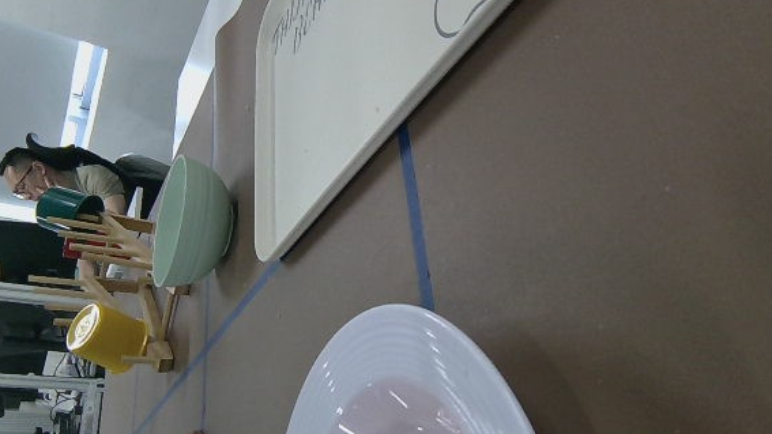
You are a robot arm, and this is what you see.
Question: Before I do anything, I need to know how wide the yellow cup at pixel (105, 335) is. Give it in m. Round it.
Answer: 0.09 m

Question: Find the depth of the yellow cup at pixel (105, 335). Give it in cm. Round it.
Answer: 76 cm

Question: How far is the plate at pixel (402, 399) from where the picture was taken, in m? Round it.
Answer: 0.26 m

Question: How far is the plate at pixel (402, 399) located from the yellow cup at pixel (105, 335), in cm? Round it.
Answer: 61 cm

